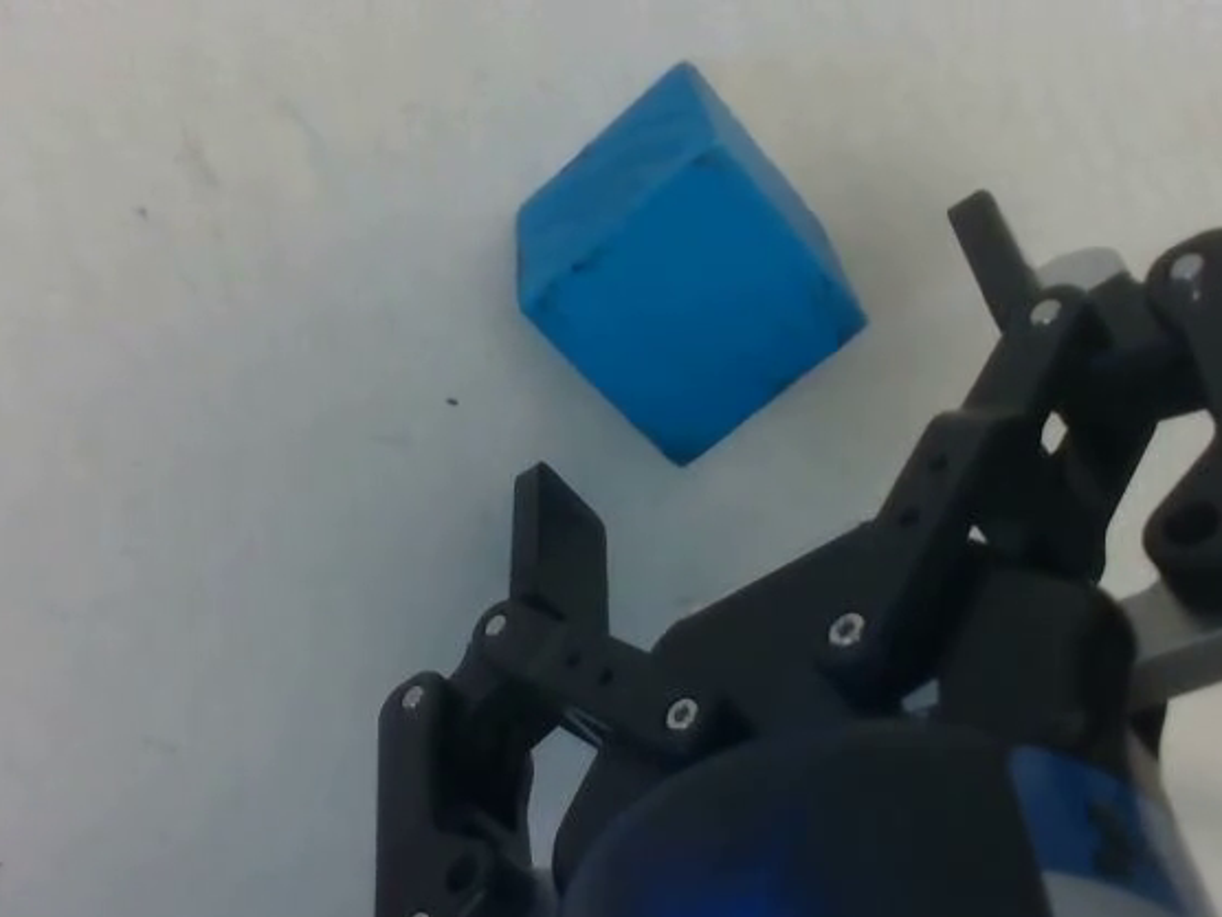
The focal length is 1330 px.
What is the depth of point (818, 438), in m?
0.330
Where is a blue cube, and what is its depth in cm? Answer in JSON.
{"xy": [689, 258], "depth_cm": 24.9}
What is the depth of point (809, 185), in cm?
29.4
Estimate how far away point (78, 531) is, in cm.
33.4
